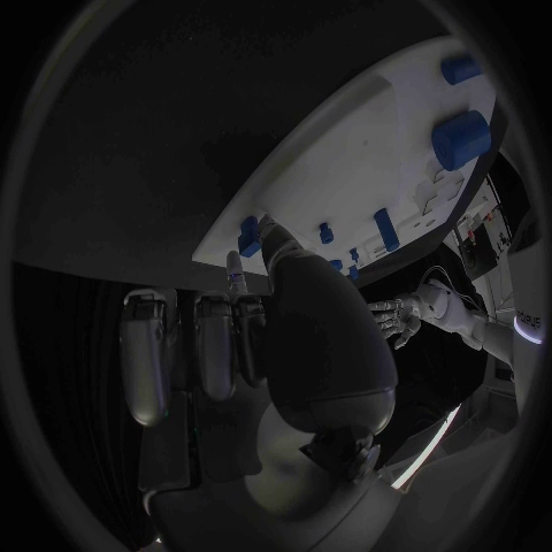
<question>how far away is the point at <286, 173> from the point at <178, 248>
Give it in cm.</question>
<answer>Looks like 14.5 cm.</answer>
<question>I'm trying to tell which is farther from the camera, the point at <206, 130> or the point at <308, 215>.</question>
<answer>The point at <308, 215> is farther.</answer>
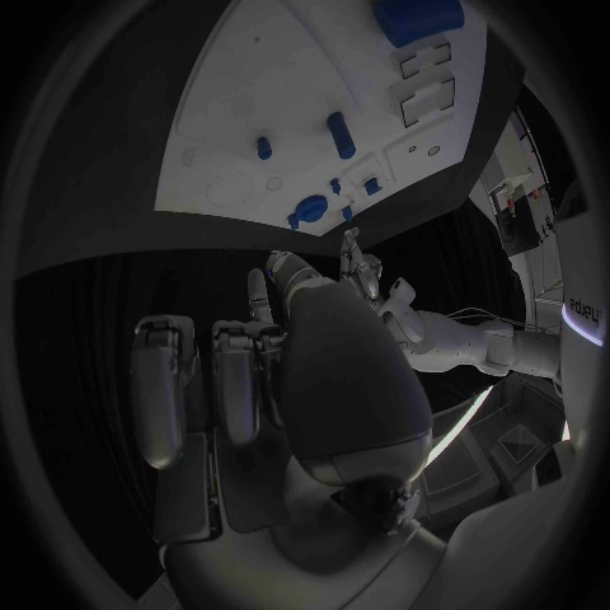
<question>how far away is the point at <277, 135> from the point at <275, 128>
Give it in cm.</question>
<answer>Looks like 0.7 cm.</answer>
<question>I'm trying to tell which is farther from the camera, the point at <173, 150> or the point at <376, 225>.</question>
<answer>The point at <376, 225> is farther.</answer>
